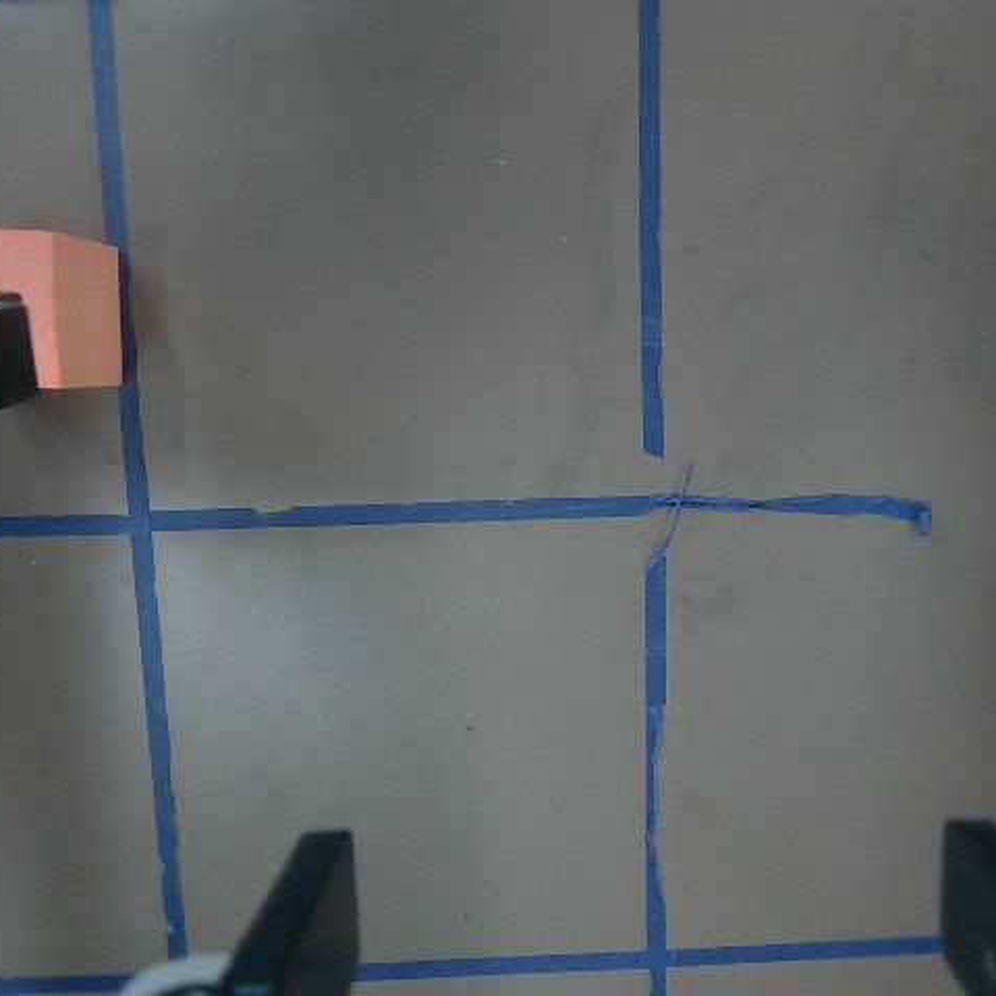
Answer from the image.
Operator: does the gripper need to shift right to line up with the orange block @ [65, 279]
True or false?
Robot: false
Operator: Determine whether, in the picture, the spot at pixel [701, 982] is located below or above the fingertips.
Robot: below
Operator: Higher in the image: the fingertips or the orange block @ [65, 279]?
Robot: the orange block @ [65, 279]
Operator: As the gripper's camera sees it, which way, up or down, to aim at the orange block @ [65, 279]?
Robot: up
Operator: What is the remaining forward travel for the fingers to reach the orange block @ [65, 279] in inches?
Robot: 9.5
